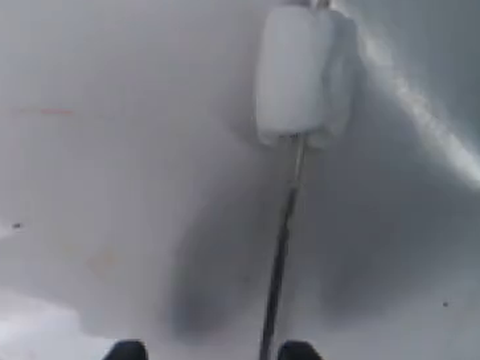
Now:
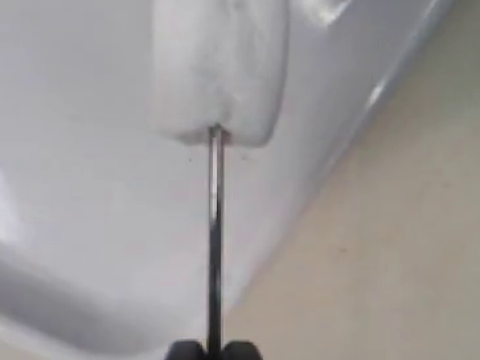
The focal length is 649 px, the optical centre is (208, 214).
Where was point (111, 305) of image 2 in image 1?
out of view
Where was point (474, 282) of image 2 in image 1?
out of view
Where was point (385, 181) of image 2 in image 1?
out of view
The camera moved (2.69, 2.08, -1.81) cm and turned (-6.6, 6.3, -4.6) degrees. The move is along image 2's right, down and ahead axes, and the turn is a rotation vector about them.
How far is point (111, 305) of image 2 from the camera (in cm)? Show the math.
Match in image 1: out of view, so can't triangulate
Depth by eye ~ 18.4 cm
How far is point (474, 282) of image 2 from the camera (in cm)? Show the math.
Match in image 1: out of view, so can't triangulate
Depth by eye ~ 20.1 cm
